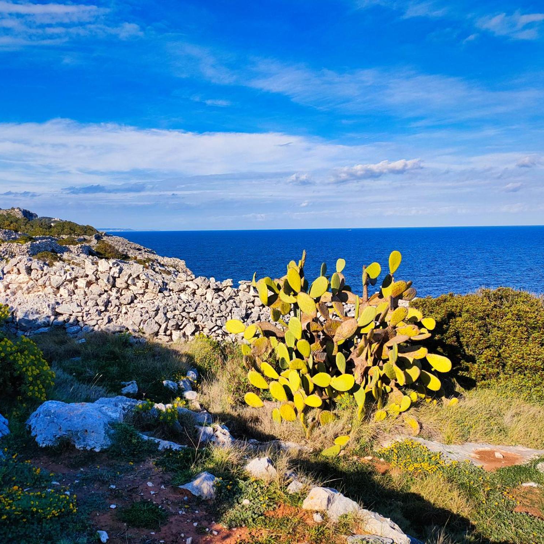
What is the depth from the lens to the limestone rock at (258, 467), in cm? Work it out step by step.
Opposite edges: (244, 469), (275, 469)
Real span parallel to the image plane ≈ 34.2 cm
Apparent span = 275 − 244 = 31 px
Focal length ≈ 420 px
Distance from the camera = focal length × real span / apparent span = 420 × 34.2 / 31 = 463.4 cm
